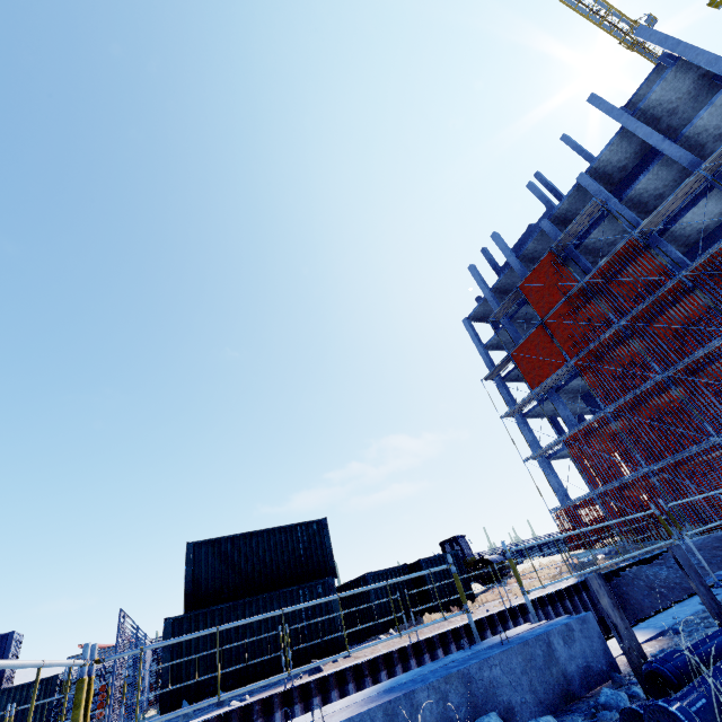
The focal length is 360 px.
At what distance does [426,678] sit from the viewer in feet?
10.1

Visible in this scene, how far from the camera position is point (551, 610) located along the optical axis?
13258 millimetres

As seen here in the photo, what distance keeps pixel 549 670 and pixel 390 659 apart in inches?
375

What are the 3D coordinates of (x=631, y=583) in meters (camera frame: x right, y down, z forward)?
(11.13, 9.18, 14.88)

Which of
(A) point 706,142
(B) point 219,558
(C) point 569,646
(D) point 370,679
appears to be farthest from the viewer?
(A) point 706,142

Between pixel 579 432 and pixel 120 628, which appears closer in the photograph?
pixel 120 628

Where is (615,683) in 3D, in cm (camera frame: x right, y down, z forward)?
(229, 290, 325)

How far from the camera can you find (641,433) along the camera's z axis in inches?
857

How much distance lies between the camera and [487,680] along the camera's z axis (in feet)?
10.1

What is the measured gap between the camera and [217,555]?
15039mm

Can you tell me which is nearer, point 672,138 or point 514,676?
point 514,676

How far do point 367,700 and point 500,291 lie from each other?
37.5 meters

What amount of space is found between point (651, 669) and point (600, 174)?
34766mm

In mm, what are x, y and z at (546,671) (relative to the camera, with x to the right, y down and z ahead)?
(1686, 2823, 3279)

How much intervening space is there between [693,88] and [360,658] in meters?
37.6

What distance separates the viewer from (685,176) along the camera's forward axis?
2477 centimetres

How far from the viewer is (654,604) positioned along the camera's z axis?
1384 centimetres

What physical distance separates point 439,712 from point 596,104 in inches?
1429

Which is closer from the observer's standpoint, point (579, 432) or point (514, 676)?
point (514, 676)

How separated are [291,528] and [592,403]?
88.0 ft

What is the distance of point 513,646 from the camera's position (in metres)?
3.31

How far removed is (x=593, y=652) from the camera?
140 inches

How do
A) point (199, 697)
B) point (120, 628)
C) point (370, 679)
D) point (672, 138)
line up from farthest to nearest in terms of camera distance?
point (672, 138) > point (199, 697) > point (370, 679) > point (120, 628)
